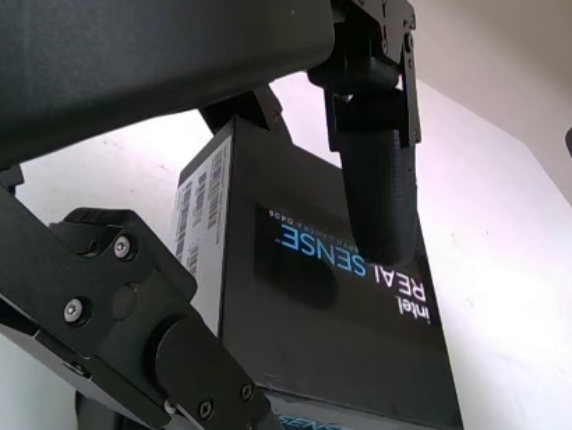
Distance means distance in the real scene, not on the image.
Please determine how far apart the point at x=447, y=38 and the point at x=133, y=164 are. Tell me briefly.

Close to 47.5 centimeters.

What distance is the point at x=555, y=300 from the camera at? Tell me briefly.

The depth is 50.7 centimeters.

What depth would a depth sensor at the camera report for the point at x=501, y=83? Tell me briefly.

I'd estimate 68.7 centimeters.

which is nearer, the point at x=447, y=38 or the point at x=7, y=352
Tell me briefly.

The nearer one is the point at x=7, y=352.

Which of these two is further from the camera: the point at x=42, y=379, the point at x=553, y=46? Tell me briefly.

The point at x=553, y=46 is farther.

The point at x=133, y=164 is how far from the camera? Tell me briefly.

Roughly 25.4 centimeters.

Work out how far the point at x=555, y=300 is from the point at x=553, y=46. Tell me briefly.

33.7 centimeters or so.

